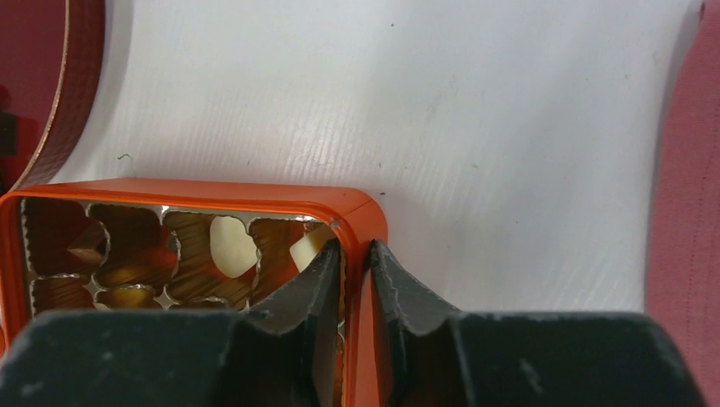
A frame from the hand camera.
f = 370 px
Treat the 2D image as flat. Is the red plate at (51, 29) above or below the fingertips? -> above
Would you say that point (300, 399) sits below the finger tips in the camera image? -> yes
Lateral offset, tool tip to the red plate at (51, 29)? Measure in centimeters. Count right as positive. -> -18.1
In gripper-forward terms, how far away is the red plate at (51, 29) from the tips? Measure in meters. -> 0.136
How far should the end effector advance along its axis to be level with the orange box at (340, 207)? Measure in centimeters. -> 0.8
